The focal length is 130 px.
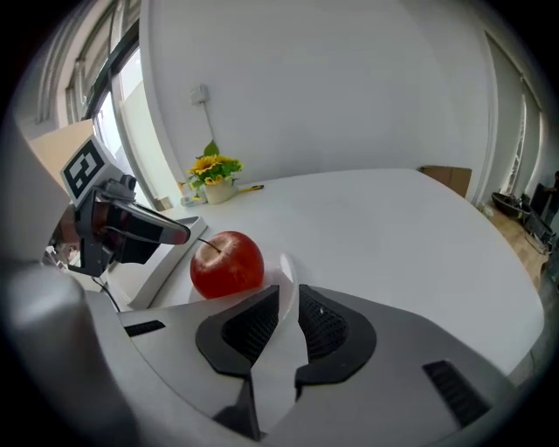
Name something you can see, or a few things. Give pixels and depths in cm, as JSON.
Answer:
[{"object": "apple", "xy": [226, 264], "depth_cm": 10.4}]

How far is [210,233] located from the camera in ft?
0.955

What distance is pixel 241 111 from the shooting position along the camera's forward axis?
476 millimetres

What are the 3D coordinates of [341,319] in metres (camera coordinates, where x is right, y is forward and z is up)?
(0.030, 0.057, -0.051)

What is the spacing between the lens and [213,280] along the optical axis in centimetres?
9.7

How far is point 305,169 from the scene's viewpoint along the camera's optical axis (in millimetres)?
614

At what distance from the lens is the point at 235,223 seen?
301 mm

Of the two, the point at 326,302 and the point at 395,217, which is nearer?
the point at 326,302

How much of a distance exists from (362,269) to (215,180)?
44.8 cm

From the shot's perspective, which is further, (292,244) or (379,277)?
(292,244)

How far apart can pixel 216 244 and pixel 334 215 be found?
21.2cm

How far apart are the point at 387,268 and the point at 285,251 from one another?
14.4 centimetres

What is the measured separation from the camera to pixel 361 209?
0.247 metres

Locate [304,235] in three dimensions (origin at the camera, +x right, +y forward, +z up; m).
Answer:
(0.034, 0.222, -0.022)

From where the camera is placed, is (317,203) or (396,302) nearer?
(396,302)

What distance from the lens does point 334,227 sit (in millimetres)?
221

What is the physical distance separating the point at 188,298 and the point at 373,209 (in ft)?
1.194

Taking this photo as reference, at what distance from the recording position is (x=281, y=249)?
0.673 feet
